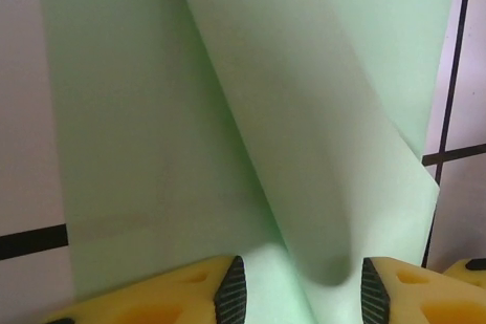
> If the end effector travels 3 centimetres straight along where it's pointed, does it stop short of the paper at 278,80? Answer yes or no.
No
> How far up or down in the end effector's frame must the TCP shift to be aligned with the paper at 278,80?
Up by 4.2 centimetres
